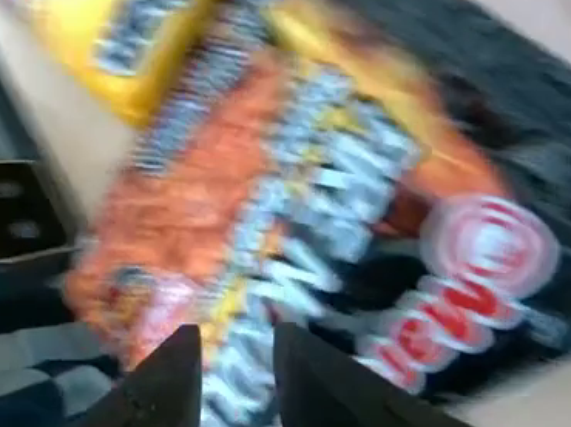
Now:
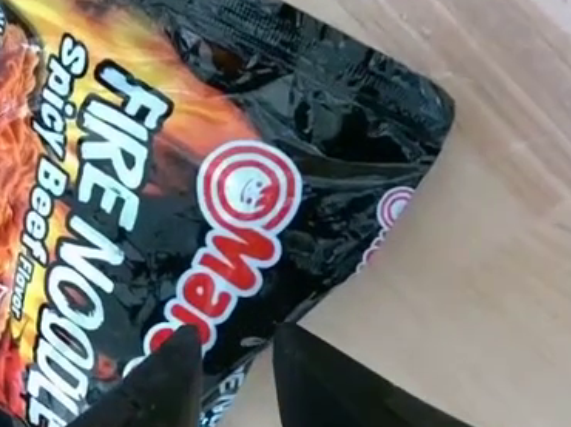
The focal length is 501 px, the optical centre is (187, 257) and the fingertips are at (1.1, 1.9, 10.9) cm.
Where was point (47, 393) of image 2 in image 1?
[220, 400]
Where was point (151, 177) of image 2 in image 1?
[386, 215]
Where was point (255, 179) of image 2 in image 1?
[500, 238]
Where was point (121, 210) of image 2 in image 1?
[346, 241]
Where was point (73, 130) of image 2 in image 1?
[314, 155]
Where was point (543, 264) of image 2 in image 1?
out of view
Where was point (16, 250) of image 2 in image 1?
[221, 256]
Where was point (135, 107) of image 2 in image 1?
[385, 145]
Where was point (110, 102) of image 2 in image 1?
[360, 136]
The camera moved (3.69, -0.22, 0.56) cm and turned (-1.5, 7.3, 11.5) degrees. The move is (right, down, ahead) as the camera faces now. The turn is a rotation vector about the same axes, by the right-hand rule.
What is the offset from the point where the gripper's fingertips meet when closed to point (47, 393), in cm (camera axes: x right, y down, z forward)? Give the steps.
In image 1: (220, 400)
Lens distortion: small
With the camera's turn undone = (220, 400) rotated by (1.5, -7.3, -11.5) degrees = (183, 383)
Disparity in x = 183 - 47 = 136 px
Pixels from centre = 183 - 187 = -4 px
Depth = (focal length * move right - pixels from centre * move ahead) / disparity = (501 * 3.69 - (-4) * 0.56) / 136 = (1848.69 - (-2.24)) / 136 = 1850.93 / 136 = 13.6 cm
Right of the camera = (x - centre x) * depth / focal length = (47 - 187) * 13.6 / 501 = -3.8 cm
Down from the camera = (y - centre y) * depth / focal length = (393 - 257) * 13.6 / 501 = 3.7 cm
From the fingertips = (right, down, depth) - fingertips = (-3.8, 3.7, 13.6) - (1.1, 1.9, 10.9) = (-4.9, 1.8, 2.7) cm
Would closing now pinch that exact spot? no
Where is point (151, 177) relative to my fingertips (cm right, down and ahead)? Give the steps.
In image 1: (386, 215)
Lens distortion: small
With the camera's turn undone = (386, 215) rotated by (1.5, -7.3, -11.5) degrees = (303, 173)
Disparity in x = 303 - 151 = 152 px
Pixels from centre = 303 - 187 = 116 px
Depth = (focal length * move right - pixels from centre * move ahead) / disparity = (501 * 3.69 - 116 * 0.56) / 152 = (1848.69 - 64.96) / 152 = 1783.73 / 152 = 11.7 cm
Right of the camera = (x - centre x) * depth / focal length = (151 - 187) * 11.7 / 501 = -0.8 cm
Down from the camera = (y - centre y) * depth / focal length = (177 - 257) * 11.7 / 501 = -1.9 cm
From the fingertips = (right, down, depth) - fingertips = (-0.8, -1.9, 11.7) - (1.1, 1.9, 10.9) = (-1.9, -3.8, 0.8) cm
Would closing now pinch that exact spot? no
